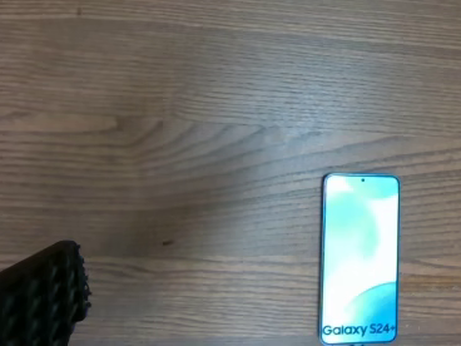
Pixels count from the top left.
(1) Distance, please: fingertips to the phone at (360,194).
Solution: 11.8 inches
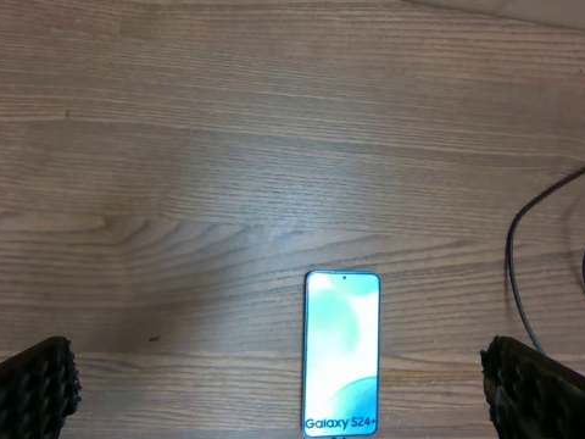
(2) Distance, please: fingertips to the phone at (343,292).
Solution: 11.8 inches
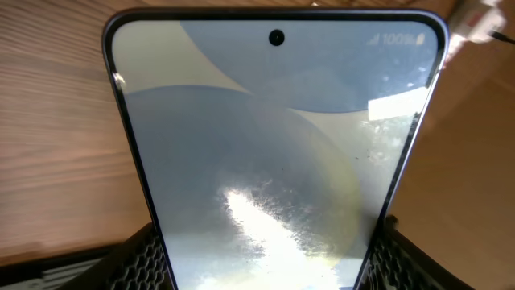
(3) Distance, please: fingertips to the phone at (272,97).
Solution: 2.2 inches
